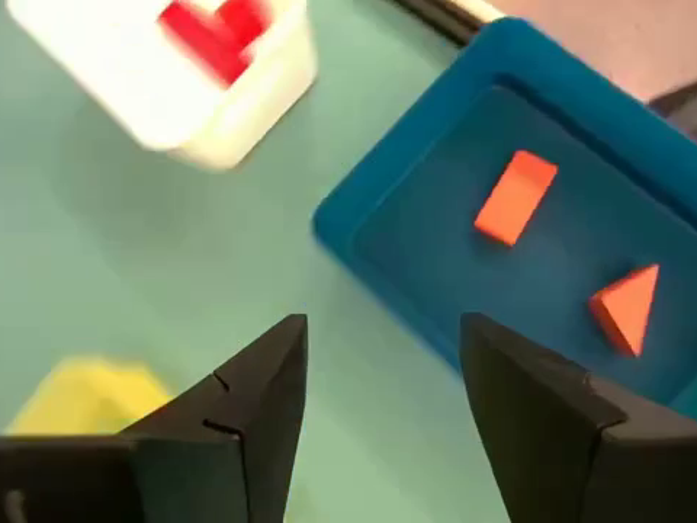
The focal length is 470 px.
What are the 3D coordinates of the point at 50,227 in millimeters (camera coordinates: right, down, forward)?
(-255, -29, 402)

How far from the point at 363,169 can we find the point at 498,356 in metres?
0.233

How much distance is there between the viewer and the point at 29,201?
40.8 cm

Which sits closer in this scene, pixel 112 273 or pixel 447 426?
pixel 447 426

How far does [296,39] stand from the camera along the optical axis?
0.317 meters

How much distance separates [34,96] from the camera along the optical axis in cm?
42.3

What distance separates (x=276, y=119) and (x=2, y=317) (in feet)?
0.940

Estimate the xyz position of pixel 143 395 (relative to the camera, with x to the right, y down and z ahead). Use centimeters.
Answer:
(-14.4, 9.4, 33.1)

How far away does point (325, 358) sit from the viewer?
0.349m

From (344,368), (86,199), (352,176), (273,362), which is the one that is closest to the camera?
(273,362)

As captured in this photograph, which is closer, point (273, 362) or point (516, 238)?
point (273, 362)

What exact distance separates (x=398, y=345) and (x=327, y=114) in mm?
188

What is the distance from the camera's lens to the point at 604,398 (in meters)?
0.067

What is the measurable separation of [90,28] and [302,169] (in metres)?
0.195

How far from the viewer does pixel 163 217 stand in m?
0.385

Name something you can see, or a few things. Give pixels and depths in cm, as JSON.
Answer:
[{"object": "orange wedge", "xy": [629, 308], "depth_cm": 28.9}, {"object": "orange bar", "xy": [514, 196], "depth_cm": 32.4}]

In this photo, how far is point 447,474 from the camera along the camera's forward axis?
0.325 m

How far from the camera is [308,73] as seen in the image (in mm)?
360
